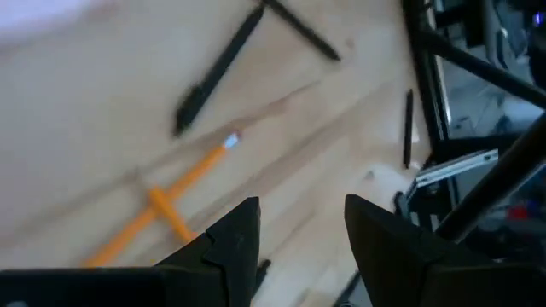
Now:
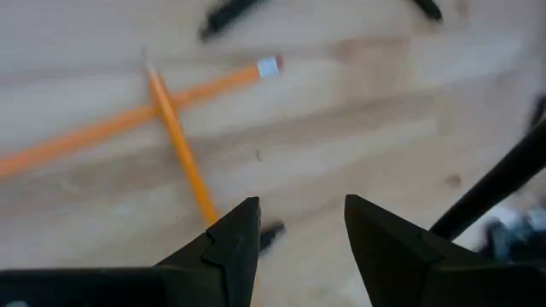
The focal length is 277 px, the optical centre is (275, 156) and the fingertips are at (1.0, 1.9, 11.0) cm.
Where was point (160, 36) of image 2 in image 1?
[140, 146]
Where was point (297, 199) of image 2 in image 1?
[274, 235]
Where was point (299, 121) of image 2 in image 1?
[262, 175]
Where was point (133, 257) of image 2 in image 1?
out of view
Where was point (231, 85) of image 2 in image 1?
[206, 166]
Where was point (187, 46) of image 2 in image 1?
[164, 146]
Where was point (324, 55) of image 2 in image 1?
[268, 115]
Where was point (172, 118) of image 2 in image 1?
[171, 212]
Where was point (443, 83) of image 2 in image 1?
[349, 105]
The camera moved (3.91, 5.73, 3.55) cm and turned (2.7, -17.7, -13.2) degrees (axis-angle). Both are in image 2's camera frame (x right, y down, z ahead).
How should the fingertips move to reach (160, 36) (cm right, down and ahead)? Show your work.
In image 1: (140, 146)
Lens distortion: small
Without the rotation = (140, 146) rotated by (-2.7, 17.7, 13.2) degrees = (238, 141)
Shift in y = 141 - 36 = 105 px
Pixels from centre = 141 - 156 = -15 px
Depth = (focal length * move down - pixels from centre * move ahead) / shift = (277 * 5.73 - (-15) * 3.55) / 105 = (1587.21 - (-53.25)) / 105 = 1640.46 / 105 = 15.6 cm
Right of the camera = (x - centre x) * depth / focal length = (160 - 275) * 15.6 / 277 = -6.5 cm
Down from the camera = (y - centre y) * depth / focal length = (36 - 156) * 15.6 / 277 = -6.8 cm
From the fingertips = (right, down, depth) - fingertips = (-6.5, -6.8, 15.6) - (1.0, 1.9, 11.0) = (-7.5, -8.7, 4.6) cm
Between the fingers? no
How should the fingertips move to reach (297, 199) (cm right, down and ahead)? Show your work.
In image 1: (274, 235)
Lens distortion: small
Without the rotation = (274, 235) rotated by (-2.7, 17.7, 13.2) degrees = (341, 260)
Shift in y = 260 - 199 = 61 px
Pixels from centre = 260 - 156 = 104 px
Depth = (focal length * move down - pixels from centre * move ahead) / shift = (277 * 5.73 - 104 * 3.55) / 61 = (1587.21 - 369.2) / 61 = 1218.01 / 61 = 20.0 cm
Right of the camera = (x - centre x) * depth / focal length = (297 - 275) * 20.0 / 277 = 1.6 cm
Down from the camera = (y - centre y) * depth / focal length = (199 - 156) * 20.0 / 277 = 3.1 cm
From the fingertips = (right, down, depth) - fingertips = (1.6, 3.1, 20.0) - (1.0, 1.9, 11.0) = (0.6, 1.2, 9.0) cm
Between the fingers? no
